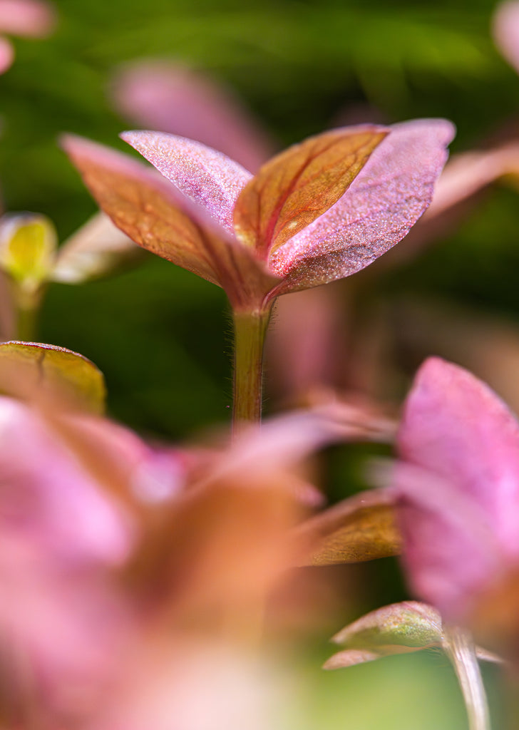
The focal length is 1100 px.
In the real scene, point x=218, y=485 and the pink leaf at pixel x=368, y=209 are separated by 2.7 cm, point to point.
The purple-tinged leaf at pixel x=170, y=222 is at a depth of 6.7 cm.
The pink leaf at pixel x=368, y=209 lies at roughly 7.3 cm from the camera.
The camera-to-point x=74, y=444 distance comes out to 5.5 cm.
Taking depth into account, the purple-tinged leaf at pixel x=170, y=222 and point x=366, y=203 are 1.4 cm apart.
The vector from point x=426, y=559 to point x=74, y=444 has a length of 2.0 cm.
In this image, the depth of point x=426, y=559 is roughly 5.9 cm.
